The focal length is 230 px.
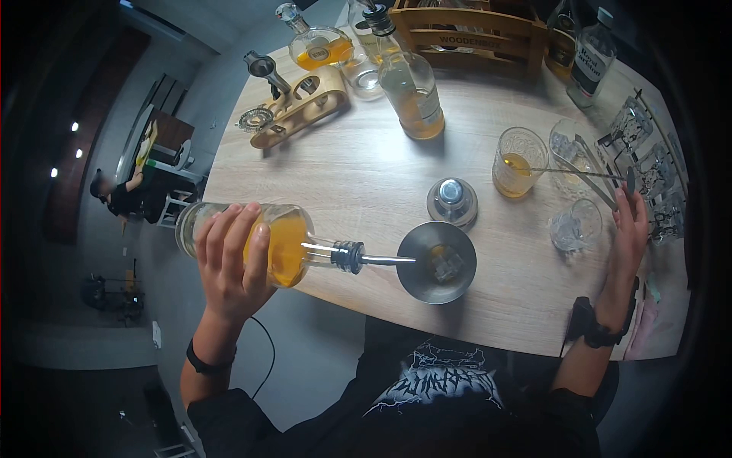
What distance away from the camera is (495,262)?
0.319 m

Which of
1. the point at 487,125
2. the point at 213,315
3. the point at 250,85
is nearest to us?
the point at 213,315

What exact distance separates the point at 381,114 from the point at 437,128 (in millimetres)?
132

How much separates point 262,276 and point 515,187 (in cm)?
35.0

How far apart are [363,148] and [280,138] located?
23.7 centimetres

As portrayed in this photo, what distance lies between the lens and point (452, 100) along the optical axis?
37.2cm

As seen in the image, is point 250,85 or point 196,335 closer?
point 196,335

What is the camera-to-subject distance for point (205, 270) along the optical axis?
218 mm

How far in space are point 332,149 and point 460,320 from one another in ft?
1.374

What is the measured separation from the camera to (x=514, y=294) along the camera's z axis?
0.294 metres

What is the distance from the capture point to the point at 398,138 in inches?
16.57

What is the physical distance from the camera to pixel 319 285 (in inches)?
17.94

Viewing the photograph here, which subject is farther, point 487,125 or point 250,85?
point 250,85

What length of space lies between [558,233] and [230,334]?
1.620 ft

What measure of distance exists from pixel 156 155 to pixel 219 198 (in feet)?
5.641

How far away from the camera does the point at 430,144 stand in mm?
392

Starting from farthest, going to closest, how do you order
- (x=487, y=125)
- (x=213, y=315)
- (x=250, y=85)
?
(x=250, y=85) > (x=487, y=125) > (x=213, y=315)

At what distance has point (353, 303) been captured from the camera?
16.55 inches

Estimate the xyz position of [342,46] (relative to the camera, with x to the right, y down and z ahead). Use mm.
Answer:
(-7, -469, 437)

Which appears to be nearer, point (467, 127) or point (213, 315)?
point (213, 315)

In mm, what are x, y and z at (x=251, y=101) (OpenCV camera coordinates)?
(-330, -474, 677)

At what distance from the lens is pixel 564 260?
25.5 centimetres

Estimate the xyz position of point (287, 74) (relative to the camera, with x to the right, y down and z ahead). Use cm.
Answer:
(-18.3, -51.7, 60.1)
